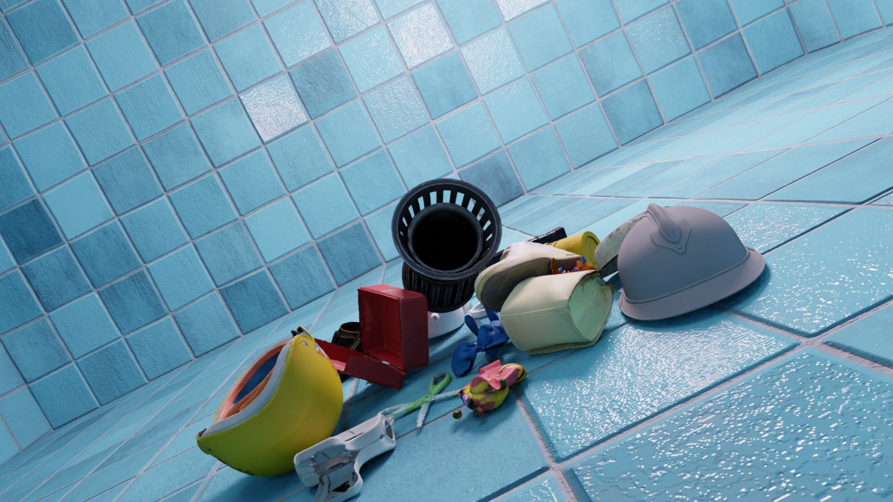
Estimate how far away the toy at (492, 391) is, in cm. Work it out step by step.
Edge pixels: (520, 364), (474, 415)
True size parallel to the image plane ≈ 8.2 cm
Apparent size = √((520 - 474)² + (415 - 364)²) = 69 px
Focal length ≈ 640 px
Distance = focal length × true size / apparent size = 640 × 8.2 / 69 = 76.1 cm
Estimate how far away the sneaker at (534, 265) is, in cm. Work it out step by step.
Edge pixels: (485, 307), (576, 253)
True size parallel to the image plane ≈ 16.2 cm
Apparent size = √((576 - 485)² + (307 - 253)²) = 106 px
Distance = focal length × true size / apparent size = 640 × 16.2 / 106 = 97.8 cm
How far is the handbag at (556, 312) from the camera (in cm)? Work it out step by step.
Edge pixels: (500, 312), (610, 312)
True size parallel to the image plane ≈ 14.6 cm
Apparent size = 610 - 500 = 110 px
Distance = focal length × true size / apparent size = 640 × 14.6 / 110 = 84.9 cm
